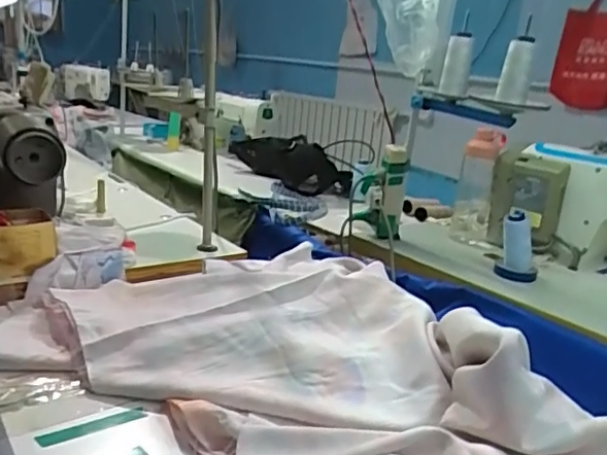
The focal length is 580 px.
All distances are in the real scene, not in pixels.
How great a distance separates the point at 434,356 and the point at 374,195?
1.912 feet

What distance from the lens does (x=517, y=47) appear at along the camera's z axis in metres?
0.888

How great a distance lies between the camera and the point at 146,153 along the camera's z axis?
7.069ft

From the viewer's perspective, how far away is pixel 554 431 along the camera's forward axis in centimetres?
54.5

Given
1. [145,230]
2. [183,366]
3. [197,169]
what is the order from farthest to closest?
[197,169] → [145,230] → [183,366]

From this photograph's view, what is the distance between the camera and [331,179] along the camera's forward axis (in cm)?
165.1

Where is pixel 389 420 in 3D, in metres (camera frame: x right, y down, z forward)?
(0.088, 0.199, 0.597)

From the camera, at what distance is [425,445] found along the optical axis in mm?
515

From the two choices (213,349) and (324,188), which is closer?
(213,349)

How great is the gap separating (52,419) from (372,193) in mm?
776

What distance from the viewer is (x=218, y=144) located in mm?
2373

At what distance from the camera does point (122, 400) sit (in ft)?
1.958

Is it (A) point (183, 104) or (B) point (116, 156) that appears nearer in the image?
(A) point (183, 104)

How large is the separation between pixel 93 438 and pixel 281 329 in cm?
24.3

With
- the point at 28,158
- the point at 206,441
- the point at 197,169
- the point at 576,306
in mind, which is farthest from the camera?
the point at 197,169

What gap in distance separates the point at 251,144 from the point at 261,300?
4.169 feet

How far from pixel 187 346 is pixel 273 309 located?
0.414 feet

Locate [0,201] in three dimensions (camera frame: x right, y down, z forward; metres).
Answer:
(-0.506, -0.044, 0.967)

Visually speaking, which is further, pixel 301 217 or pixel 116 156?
pixel 116 156

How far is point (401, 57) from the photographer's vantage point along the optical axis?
3.529 ft

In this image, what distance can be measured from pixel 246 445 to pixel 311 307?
0.264 m

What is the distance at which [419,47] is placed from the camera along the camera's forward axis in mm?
1070

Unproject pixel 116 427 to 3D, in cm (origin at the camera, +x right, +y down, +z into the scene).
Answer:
(-18.1, 19.5, 56.2)
